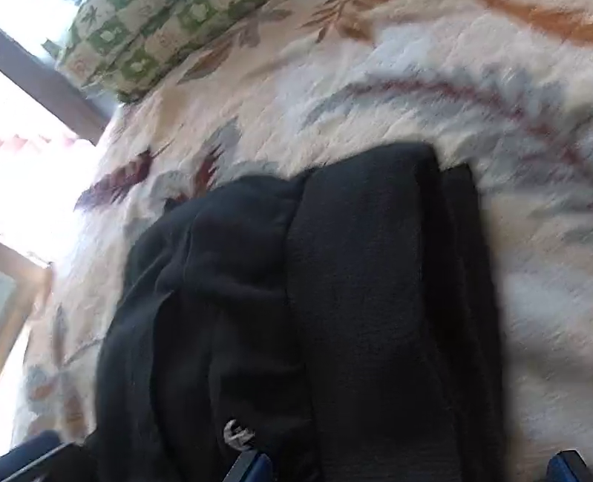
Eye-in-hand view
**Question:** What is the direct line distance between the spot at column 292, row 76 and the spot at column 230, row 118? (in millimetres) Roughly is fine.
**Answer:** 56 millimeters

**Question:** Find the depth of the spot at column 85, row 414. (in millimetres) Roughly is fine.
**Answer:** 256 millimeters

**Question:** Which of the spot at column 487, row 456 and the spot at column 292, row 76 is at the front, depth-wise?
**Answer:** the spot at column 487, row 456

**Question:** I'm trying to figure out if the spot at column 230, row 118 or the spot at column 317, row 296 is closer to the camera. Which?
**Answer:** the spot at column 317, row 296

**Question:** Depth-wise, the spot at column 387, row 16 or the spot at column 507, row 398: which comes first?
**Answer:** the spot at column 507, row 398

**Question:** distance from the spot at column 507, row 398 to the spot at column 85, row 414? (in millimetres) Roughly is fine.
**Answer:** 251 millimeters

